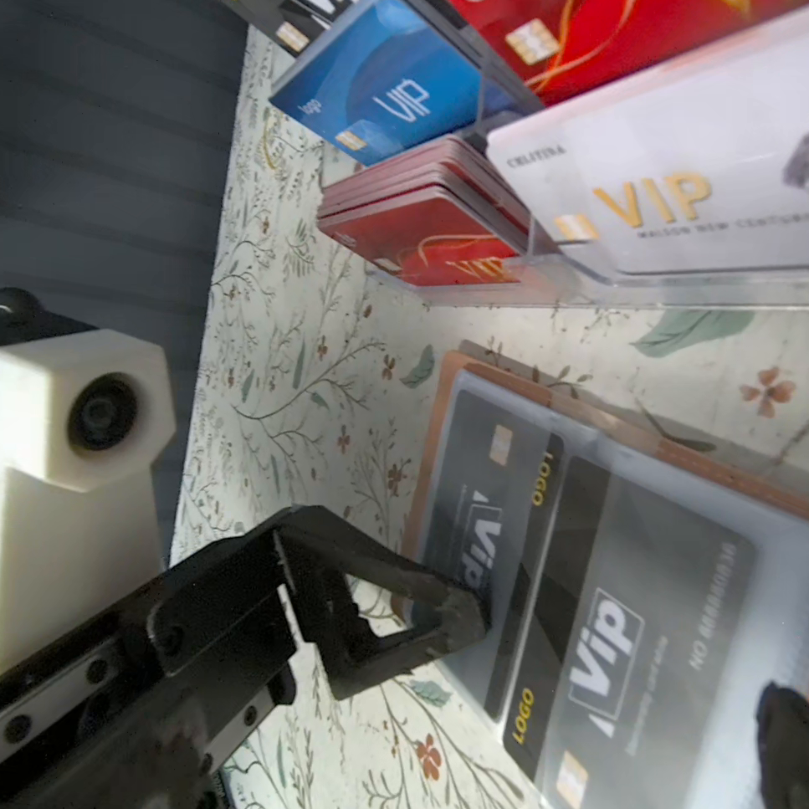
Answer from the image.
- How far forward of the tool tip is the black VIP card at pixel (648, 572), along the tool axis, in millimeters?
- 40 millimetres.
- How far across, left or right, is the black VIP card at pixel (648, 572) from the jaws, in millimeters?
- 41 millimetres to the right.
